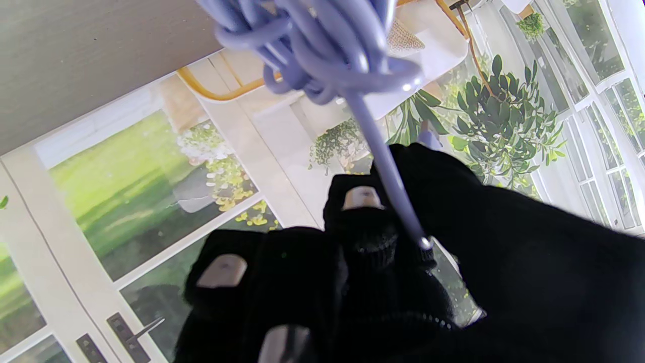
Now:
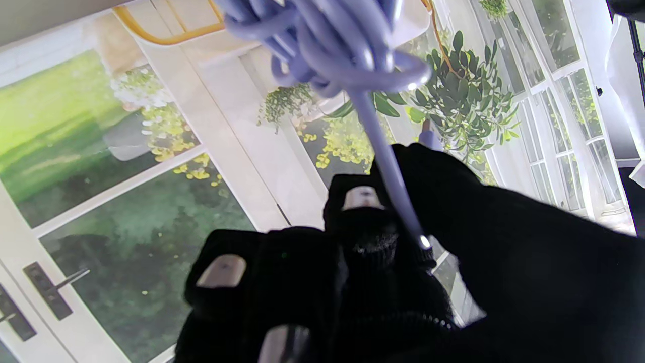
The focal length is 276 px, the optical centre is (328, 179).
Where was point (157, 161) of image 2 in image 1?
[221, 211]
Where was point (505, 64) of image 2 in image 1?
[546, 83]
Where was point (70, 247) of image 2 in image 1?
[147, 298]
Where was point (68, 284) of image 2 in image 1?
[146, 333]
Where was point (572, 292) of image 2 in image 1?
on the gripper
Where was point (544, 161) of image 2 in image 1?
[594, 179]
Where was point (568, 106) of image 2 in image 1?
[615, 118]
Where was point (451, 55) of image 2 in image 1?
[491, 79]
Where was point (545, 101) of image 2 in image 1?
[591, 116]
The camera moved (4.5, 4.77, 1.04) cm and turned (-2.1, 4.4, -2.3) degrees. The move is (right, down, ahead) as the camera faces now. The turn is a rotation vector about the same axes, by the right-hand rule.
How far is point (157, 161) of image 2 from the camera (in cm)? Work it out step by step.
Match in image 1: (221, 211)
Lens distortion: small
Without the rotation = (221, 211) rotated by (2.1, -4.4, 2.3) degrees = (195, 197)
Shift in x = 195 - 157 = 38 px
Pixels from centre = 195 - 328 = -133 px
Depth = (focal length × move right - pixels from centre × move ahead) / shift = (276 × 4.5 - (-133) × 1.04) / 38 = (1242 - (-138.32)) / 38 = 1380.32 / 38 = 36.3 cm
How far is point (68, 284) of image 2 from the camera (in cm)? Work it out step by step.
Match in image 1: (146, 333)
Lens distortion: small
Without the rotation = (146, 333) rotated by (2.1, -4.4, 2.3) degrees = (112, 320)
Shift in x = 112 - 68 = 44 px
Pixels from centre = 112 - 328 = -216 px
Depth = (focal length × move right - pixels from centre × move ahead) / shift = (276 × 4.5 - (-216) × 1.04) / 44 = (1242 - (-224.64)) / 44 = 1466.64 / 44 = 33.3 cm
